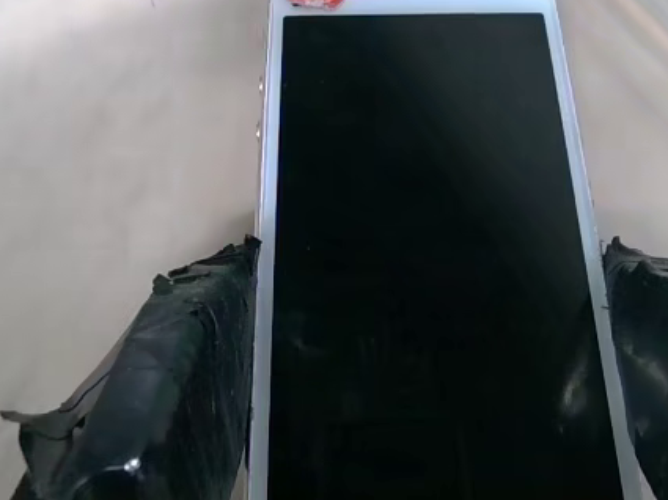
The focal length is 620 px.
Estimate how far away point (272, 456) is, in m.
0.087
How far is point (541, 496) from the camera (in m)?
0.083
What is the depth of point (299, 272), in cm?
9.7
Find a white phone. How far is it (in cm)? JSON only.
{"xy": [442, 456], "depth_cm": 8.6}
